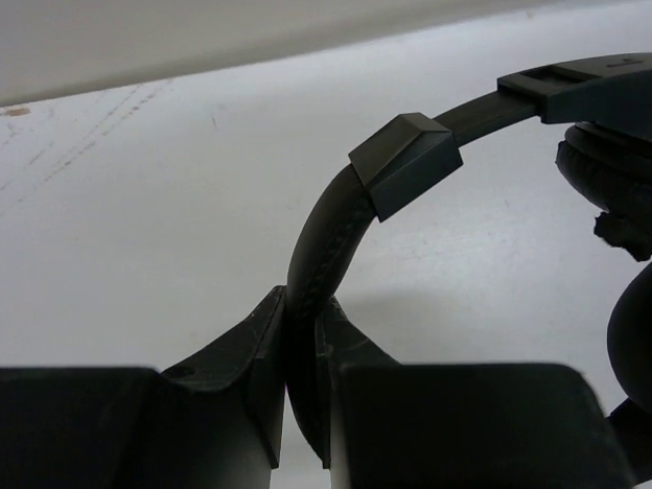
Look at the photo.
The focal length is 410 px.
What's the range from the camera to the headband at (323, 239)? Answer in inches.
Answer:
4.2 inches
Let me know how far beyond the point at (625, 171) the point at (631, 395) sits along the viewing direction. Answer in inches.
Answer:
2.2 inches
what depth is the point at (451, 16) at
Answer in inches.
Answer:
18.7 inches
Report the point-to-point distance between the point at (625, 171) and the point at (631, 395). Answer in inches.
Answer:
4.2 inches
Give me the depth of the point at (78, 188). Answer in inches.
Answer:
18.0 inches
